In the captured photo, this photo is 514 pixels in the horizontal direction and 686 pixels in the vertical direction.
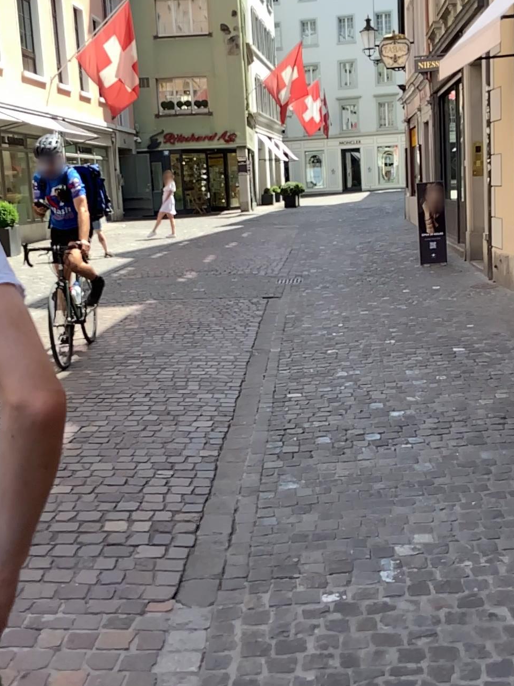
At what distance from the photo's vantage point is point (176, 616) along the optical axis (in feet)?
9.88

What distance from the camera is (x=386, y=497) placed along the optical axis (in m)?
3.89

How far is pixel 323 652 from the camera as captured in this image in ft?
8.85

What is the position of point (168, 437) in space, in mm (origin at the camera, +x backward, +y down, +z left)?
(-4865, 534, 502)

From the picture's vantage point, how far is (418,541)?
3414 mm

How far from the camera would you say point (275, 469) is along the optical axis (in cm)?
435

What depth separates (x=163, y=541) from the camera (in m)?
3.62

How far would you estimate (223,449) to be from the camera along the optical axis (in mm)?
4671

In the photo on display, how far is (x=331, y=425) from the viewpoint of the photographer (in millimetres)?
4939

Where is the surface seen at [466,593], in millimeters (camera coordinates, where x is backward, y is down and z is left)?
(-2967, 870, -732)

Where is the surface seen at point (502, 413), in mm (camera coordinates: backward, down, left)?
(-4900, 412, -1432)

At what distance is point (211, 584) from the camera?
3.22 metres
